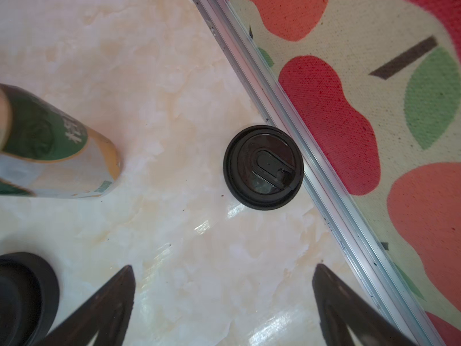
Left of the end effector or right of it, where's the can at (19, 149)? Left, judging by the image.
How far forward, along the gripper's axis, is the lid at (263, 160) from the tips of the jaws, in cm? Looks like 12.2 cm.
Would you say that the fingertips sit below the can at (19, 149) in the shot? Yes.
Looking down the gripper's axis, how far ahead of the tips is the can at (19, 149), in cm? The can at (19, 149) is 4.0 cm ahead.
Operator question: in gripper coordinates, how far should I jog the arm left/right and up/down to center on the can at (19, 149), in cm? It's 11.3 cm to the left and 4.6 cm up in the gripper's frame.
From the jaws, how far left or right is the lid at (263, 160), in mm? My estimate is 45 mm to the right.
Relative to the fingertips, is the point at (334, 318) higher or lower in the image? The point at (334, 318) is lower in the image.
